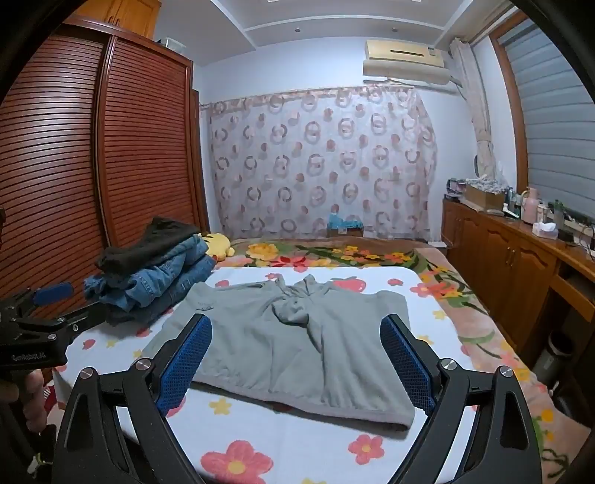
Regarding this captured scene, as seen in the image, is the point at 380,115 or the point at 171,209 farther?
the point at 380,115

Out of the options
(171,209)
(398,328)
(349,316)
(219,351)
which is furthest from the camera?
(171,209)

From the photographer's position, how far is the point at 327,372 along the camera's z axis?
0.762 feet

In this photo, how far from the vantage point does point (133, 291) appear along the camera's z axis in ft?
1.039

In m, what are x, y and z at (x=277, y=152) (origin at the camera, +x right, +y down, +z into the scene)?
(-0.169, -0.982, 2.056)

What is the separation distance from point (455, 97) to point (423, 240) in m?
1.546

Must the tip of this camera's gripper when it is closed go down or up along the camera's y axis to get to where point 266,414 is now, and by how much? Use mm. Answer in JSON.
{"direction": "down", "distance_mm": 121}

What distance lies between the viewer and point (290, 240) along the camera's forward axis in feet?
5.216

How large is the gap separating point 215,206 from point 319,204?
111.4 cm

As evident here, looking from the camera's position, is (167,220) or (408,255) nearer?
(167,220)

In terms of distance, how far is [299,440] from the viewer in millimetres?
160

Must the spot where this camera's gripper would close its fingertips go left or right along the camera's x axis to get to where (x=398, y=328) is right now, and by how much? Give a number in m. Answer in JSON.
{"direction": "right", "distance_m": 0.044}

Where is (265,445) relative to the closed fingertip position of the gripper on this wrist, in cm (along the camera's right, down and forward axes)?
(-2.8, 13.4, 2.6)

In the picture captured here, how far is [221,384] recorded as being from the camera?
22.3 centimetres

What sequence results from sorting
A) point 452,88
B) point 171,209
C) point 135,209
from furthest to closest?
point 452,88
point 171,209
point 135,209

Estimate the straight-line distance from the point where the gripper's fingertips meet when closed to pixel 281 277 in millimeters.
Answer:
316

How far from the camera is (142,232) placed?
95.2cm

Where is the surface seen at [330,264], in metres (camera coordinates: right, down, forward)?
(0.186, 0.048, 1.219)

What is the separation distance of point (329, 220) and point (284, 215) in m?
0.445

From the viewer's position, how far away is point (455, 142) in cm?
163.8

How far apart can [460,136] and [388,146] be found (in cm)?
81.3

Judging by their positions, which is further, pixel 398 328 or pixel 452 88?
pixel 452 88

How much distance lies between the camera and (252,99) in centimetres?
190.8

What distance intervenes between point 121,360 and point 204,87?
9.006ft

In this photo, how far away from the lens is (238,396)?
211 mm

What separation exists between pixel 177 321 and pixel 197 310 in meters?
0.045

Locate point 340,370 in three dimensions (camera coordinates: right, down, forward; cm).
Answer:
(5.1, 13.0, 23.6)
